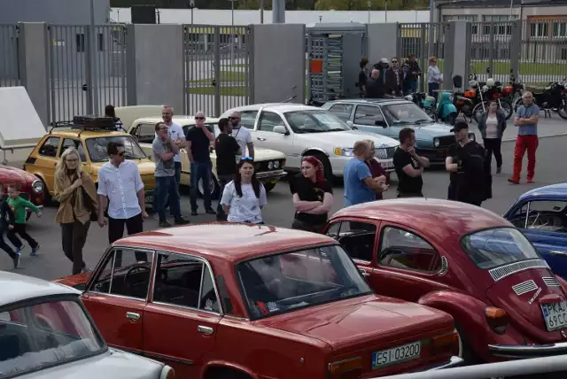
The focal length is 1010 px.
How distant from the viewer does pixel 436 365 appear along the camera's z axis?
22.8 ft

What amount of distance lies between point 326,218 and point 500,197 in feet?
25.0

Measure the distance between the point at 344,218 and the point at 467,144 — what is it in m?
4.00

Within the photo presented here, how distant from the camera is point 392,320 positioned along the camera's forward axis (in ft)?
22.4

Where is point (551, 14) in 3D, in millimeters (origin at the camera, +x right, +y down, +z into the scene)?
(13805, -9013, 52125)

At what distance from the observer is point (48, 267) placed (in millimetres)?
13117

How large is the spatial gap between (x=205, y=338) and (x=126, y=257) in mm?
1313

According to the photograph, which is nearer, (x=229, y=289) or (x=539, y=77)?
(x=229, y=289)

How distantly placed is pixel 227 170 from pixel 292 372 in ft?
31.3

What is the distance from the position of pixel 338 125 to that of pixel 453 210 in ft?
37.1

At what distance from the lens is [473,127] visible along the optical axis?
28.7 m

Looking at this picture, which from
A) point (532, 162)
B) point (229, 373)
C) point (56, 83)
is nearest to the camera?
point (229, 373)

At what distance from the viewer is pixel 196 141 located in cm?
1617

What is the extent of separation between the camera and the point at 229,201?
36.8 feet

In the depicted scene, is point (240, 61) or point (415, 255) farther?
point (240, 61)

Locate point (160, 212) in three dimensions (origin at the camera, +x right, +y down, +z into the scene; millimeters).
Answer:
(-1870, 358, 15422)

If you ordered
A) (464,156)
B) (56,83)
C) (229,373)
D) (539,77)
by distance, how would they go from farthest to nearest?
(539,77) > (56,83) > (464,156) > (229,373)

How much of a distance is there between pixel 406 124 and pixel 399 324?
1500 centimetres

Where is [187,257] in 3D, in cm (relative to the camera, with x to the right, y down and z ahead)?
(-70, 49, 738)

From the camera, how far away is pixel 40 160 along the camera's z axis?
17.1 metres

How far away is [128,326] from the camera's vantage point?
7.65m

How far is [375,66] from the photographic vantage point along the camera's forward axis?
29.3 meters
